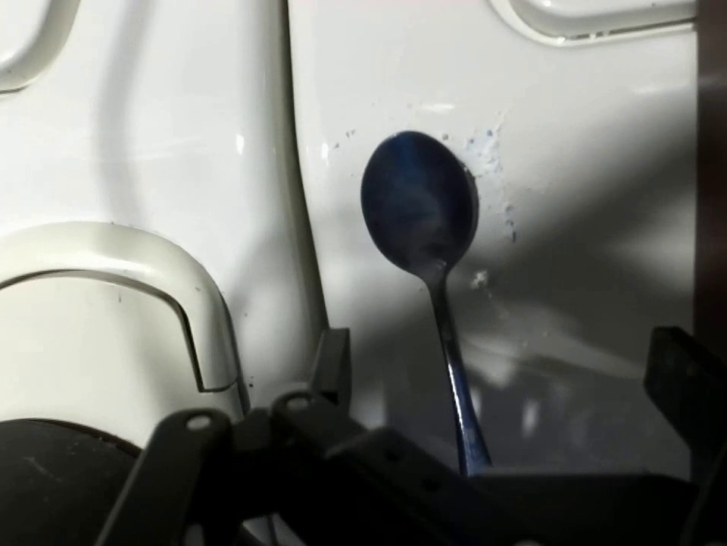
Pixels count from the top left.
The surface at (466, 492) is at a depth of 80 mm.
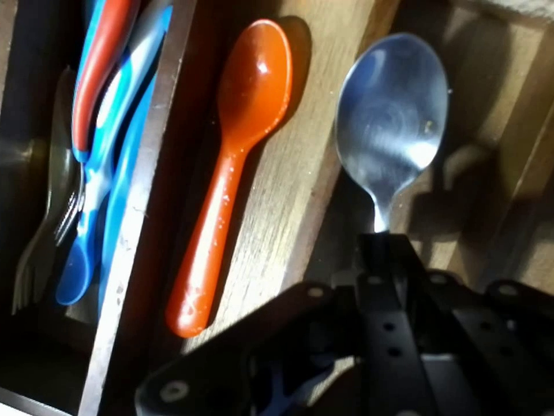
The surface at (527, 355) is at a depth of 84 mm.
